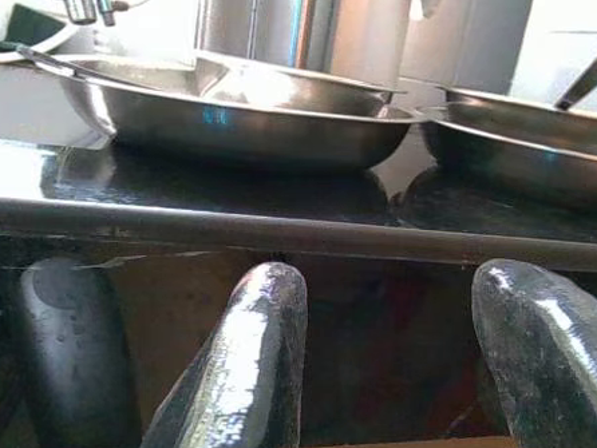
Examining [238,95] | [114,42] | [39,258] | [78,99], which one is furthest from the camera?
[114,42]

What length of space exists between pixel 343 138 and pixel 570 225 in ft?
0.41

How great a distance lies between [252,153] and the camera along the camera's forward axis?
0.777 ft

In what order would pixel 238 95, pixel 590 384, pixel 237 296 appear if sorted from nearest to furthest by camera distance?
pixel 590 384 → pixel 237 296 → pixel 238 95

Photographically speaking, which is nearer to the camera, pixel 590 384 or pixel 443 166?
pixel 590 384

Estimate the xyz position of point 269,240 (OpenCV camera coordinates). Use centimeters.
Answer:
(-1.1, 0.6, 20.1)

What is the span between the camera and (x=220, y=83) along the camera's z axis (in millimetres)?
299

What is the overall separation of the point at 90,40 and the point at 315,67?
0.32 metres

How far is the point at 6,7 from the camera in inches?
24.60

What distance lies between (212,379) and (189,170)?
19.0 cm

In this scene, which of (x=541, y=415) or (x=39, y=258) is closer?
(x=541, y=415)

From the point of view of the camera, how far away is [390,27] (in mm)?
587

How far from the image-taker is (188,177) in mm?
235

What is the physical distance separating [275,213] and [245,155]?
0.04 metres

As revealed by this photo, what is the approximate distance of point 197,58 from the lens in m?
0.31

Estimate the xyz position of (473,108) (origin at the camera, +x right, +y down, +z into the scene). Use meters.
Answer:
(0.105, -0.070, 0.320)

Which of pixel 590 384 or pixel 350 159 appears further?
pixel 350 159

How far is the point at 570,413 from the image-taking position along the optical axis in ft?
0.21

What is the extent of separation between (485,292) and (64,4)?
0.49 metres

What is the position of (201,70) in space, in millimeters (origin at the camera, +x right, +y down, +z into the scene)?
(-55, -87, 310)

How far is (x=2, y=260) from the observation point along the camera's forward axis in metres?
0.18

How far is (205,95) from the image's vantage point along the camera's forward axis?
12.06 inches

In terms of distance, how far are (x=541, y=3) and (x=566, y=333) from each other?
0.64 metres
